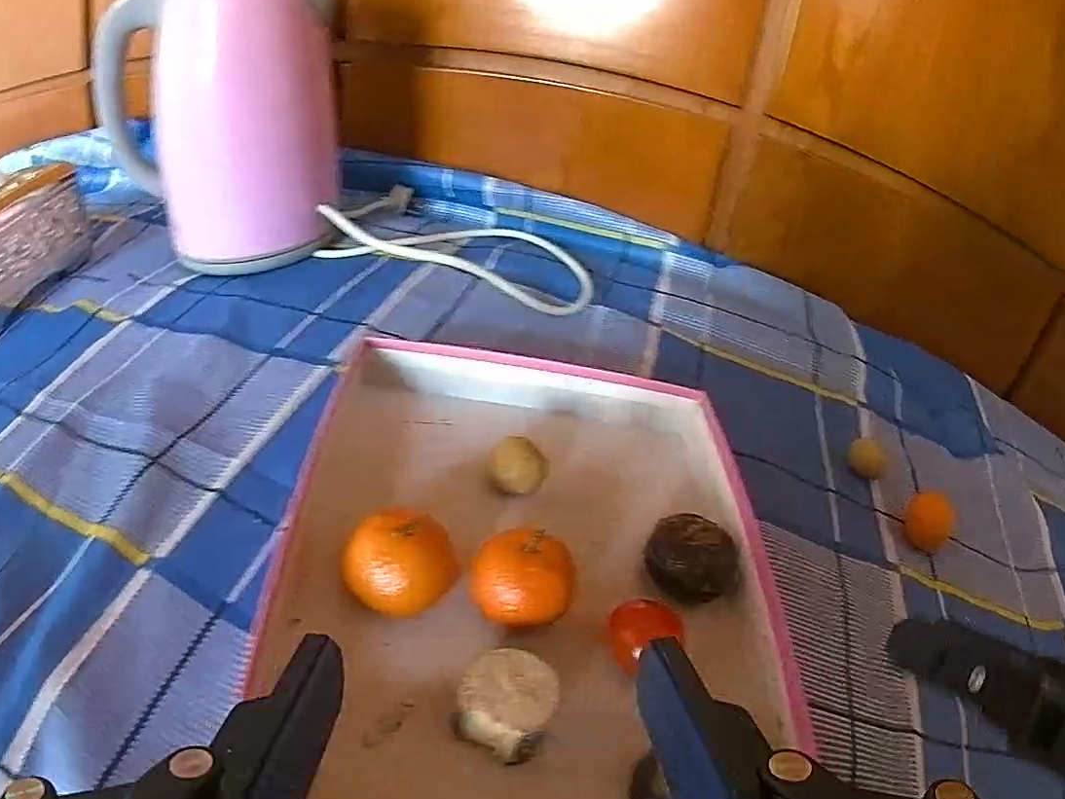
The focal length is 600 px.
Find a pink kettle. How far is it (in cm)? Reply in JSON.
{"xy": [240, 30], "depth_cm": 28.6}
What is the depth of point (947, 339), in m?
0.462
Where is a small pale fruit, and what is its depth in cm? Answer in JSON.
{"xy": [517, 465], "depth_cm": 26.4}
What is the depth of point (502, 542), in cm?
21.4
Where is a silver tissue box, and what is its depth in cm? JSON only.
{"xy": [35, 211], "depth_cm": 34.4}
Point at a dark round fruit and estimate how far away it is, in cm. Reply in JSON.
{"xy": [689, 558], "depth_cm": 23.6}
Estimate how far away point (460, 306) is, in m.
0.398
